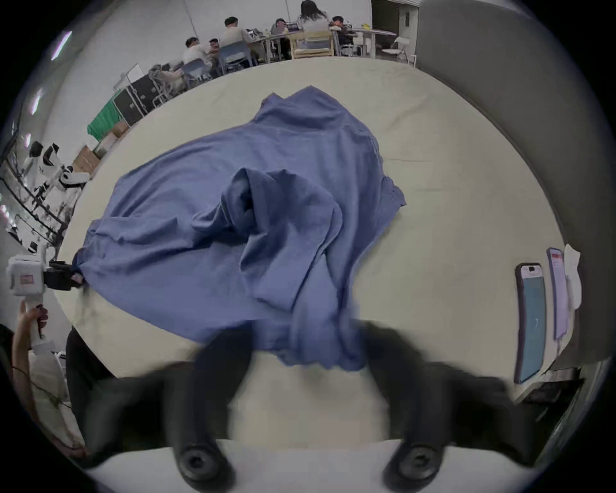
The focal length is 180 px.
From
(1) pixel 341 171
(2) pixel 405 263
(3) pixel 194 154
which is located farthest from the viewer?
(3) pixel 194 154

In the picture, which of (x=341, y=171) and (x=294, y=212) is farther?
(x=341, y=171)

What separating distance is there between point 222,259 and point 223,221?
1.44 inches

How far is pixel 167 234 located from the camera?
0.199m

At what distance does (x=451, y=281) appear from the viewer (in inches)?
5.80

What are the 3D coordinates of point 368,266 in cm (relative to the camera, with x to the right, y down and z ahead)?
(5.6, 1.8, 16.5)

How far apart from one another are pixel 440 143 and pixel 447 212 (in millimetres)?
165

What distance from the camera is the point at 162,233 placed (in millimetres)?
198

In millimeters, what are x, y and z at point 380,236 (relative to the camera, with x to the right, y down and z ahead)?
(73, -11, 174)

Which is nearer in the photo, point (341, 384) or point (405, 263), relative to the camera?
point (341, 384)

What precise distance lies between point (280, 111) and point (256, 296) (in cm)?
32.3

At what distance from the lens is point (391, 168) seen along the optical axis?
215 millimetres

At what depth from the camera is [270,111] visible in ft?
0.921

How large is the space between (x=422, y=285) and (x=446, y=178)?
169 millimetres

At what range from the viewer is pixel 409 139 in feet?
0.793

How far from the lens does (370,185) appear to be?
7.51 inches

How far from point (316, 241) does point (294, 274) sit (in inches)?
1.52

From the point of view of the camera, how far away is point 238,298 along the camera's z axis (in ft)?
0.435

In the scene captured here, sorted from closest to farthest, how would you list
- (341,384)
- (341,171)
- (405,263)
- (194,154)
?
(341,384), (405,263), (341,171), (194,154)

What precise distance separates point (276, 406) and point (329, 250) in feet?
0.511

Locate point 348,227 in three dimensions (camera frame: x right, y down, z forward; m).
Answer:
(0.039, -0.019, 0.174)

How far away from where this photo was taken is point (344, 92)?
0.346 metres

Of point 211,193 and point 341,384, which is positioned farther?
point 211,193
